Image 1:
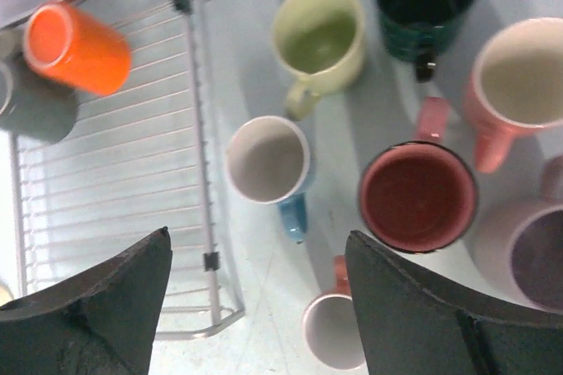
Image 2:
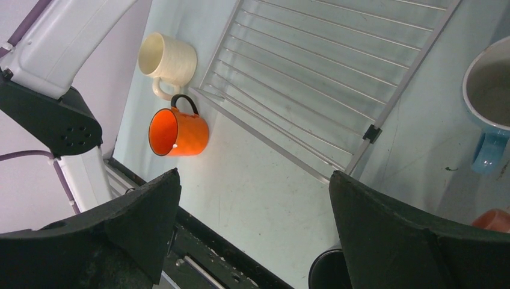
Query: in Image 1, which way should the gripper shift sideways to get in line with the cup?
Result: right
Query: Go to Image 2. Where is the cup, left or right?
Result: right
